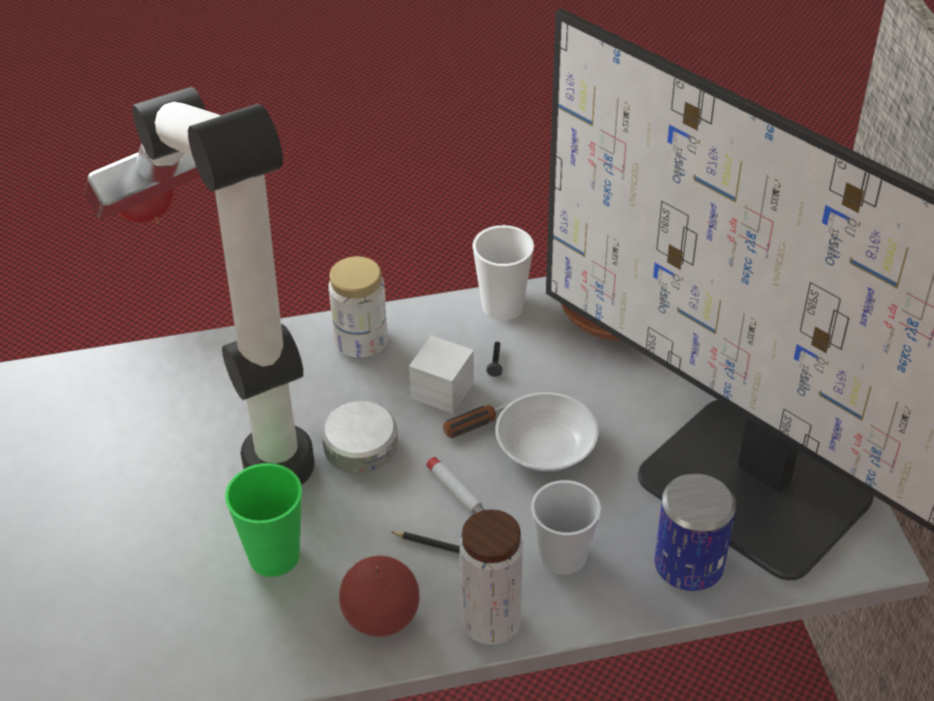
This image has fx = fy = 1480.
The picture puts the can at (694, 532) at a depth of 4.8 ft.
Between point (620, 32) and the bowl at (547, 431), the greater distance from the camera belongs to point (620, 32).
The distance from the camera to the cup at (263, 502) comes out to 5.1 ft.
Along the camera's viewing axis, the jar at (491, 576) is 4.6 ft out.
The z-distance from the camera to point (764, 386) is 5.0 ft.
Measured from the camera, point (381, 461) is 5.4 ft away.
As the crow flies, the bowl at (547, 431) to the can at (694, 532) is 0.9 ft.
